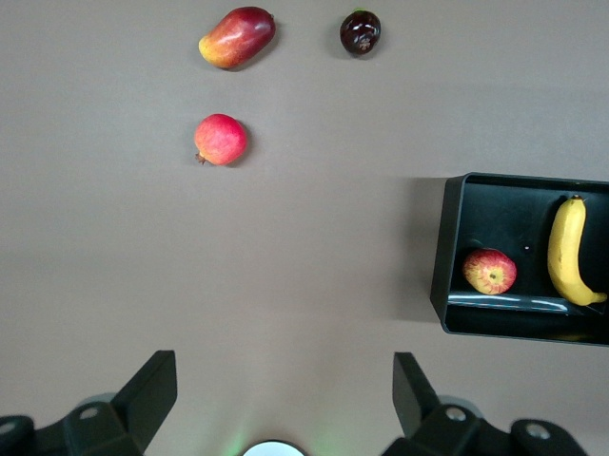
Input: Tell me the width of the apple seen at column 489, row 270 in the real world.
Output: around 7.9 centimetres
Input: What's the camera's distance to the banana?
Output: around 58.1 centimetres
